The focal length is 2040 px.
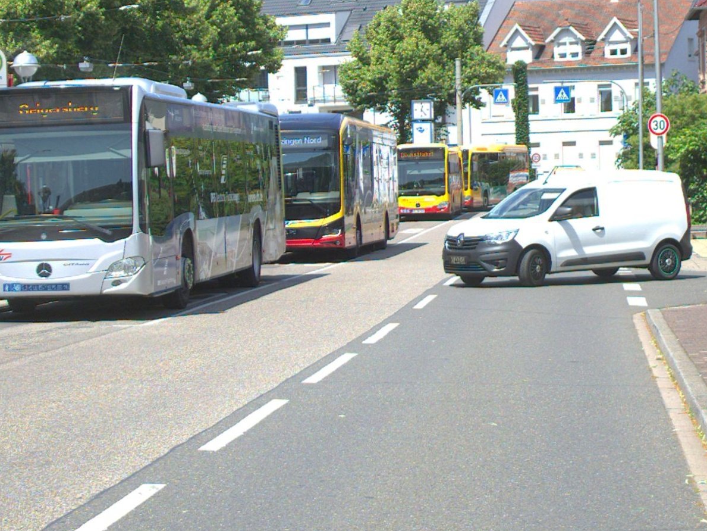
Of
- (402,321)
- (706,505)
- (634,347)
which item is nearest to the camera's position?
(706,505)

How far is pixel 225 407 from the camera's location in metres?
14.4

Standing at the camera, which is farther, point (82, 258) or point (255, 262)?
point (255, 262)

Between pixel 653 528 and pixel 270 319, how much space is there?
15.3 metres

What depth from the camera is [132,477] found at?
35.5 ft

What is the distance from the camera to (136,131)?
2518 centimetres

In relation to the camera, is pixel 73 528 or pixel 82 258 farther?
pixel 82 258

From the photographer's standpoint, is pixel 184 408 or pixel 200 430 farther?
pixel 184 408

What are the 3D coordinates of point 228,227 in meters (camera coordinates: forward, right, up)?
(29.47, -1.81, 0.56)

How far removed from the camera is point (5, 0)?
68381 millimetres

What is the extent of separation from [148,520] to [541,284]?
2252 centimetres

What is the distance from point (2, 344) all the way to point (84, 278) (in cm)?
426

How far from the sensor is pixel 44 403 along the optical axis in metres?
14.7

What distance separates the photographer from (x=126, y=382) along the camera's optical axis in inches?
645

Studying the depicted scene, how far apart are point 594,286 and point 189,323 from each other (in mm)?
9209

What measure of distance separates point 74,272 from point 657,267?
48.4ft

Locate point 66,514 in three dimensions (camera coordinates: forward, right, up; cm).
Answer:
(961, -135, -116)

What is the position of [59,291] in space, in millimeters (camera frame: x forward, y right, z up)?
(25014, -3607, -324)

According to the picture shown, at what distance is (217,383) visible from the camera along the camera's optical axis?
1638 centimetres

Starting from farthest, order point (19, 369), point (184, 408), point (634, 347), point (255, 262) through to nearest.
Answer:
point (255, 262), point (634, 347), point (19, 369), point (184, 408)

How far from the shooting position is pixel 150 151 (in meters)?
25.1

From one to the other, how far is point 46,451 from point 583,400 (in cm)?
462

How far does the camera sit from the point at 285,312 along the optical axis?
25.6 m
